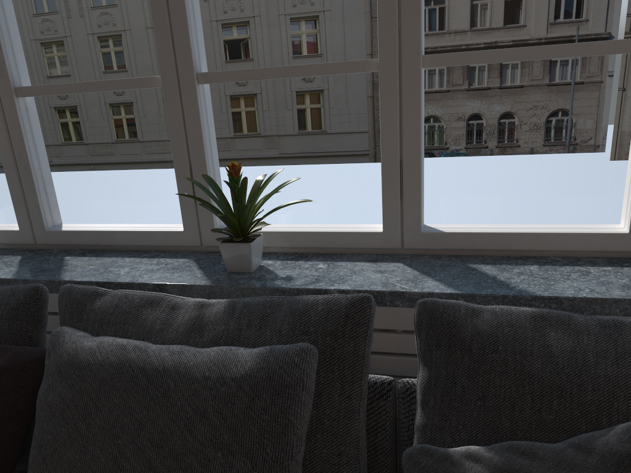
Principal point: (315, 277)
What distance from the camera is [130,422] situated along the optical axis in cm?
114

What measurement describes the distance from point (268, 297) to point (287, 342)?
0.14 m

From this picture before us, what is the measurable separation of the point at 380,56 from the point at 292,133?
57.3 metres

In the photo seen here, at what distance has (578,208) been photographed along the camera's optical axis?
132 ft

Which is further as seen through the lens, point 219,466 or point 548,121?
point 548,121

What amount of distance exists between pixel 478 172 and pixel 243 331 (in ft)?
167

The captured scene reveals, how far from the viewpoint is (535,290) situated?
136 cm

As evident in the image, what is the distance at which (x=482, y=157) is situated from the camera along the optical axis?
51.8 metres

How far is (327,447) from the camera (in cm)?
117

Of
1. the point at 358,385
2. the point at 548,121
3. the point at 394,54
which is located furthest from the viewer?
the point at 548,121

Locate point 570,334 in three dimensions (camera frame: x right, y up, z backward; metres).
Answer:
(0.50, -0.11, -1.07)

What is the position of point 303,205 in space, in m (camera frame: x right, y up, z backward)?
(-1.09, 6.54, -49.40)

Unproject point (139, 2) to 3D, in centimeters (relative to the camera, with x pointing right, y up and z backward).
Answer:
(-1769, 2764, -5480)

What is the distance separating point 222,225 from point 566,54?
34797 mm

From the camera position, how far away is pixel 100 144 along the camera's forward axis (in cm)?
5942

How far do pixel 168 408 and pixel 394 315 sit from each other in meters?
0.63

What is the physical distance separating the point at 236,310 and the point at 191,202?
0.68 metres

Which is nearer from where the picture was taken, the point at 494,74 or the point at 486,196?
the point at 486,196

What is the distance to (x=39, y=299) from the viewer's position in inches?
55.7

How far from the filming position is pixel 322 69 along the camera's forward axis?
1.59 meters

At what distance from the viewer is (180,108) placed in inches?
68.1

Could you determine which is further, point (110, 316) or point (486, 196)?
point (486, 196)

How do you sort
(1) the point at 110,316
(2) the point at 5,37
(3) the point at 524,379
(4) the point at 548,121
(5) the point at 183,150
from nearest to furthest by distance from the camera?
(3) the point at 524,379 < (1) the point at 110,316 < (5) the point at 183,150 < (2) the point at 5,37 < (4) the point at 548,121
